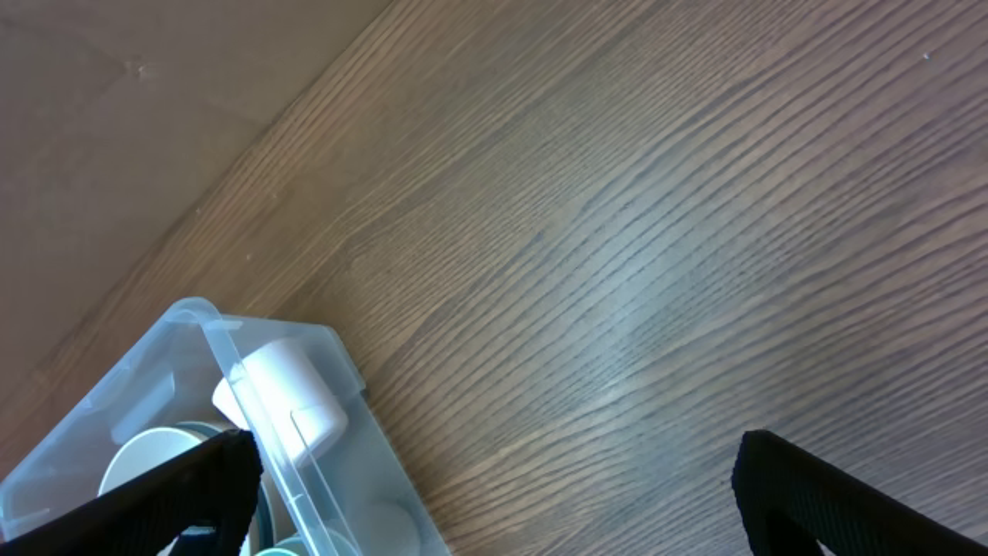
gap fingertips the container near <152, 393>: 39.6cm
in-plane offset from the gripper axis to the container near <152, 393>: left by 26.4cm, down by 17.2cm
